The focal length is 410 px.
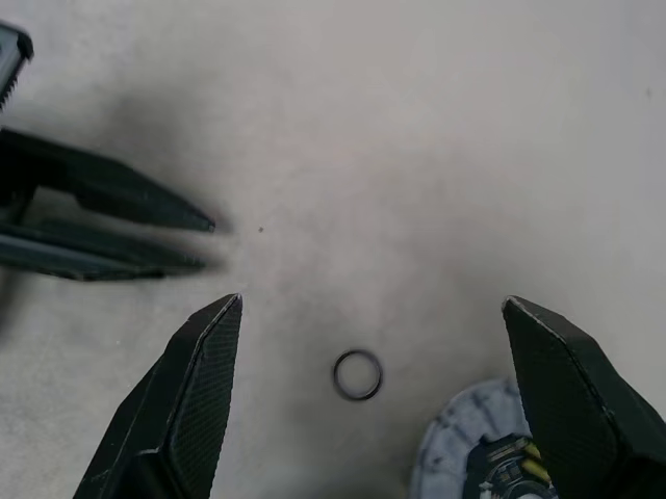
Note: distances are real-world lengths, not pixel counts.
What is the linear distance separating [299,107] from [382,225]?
74mm

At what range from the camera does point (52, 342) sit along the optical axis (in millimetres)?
151

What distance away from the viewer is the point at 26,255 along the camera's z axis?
128mm

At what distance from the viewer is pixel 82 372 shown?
0.15m

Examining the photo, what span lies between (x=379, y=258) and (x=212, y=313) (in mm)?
102

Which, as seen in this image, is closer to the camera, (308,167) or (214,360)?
(214,360)

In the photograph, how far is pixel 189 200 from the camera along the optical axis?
7.02 inches

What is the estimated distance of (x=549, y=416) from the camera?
0.08m

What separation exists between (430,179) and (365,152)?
0.03m

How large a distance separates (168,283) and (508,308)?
0.408 ft

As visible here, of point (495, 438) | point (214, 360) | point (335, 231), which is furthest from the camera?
point (335, 231)

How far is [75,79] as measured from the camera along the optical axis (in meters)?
0.19

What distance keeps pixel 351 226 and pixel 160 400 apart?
0.13m

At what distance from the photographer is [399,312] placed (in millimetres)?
171

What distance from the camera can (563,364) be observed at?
77mm

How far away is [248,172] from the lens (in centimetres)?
18.8

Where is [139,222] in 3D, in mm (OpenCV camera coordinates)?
(-75, -10, 164)

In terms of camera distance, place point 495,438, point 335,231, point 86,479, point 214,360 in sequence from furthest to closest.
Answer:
1. point 335,231
2. point 495,438
3. point 214,360
4. point 86,479

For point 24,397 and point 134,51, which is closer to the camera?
point 24,397

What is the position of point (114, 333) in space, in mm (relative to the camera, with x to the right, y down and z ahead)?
(-80, 32, 154)

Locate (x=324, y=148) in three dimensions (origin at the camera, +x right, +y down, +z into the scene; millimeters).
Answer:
(-2, -48, 198)

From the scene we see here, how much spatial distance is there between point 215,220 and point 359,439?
10.4 centimetres

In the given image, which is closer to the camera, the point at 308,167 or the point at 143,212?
the point at 143,212
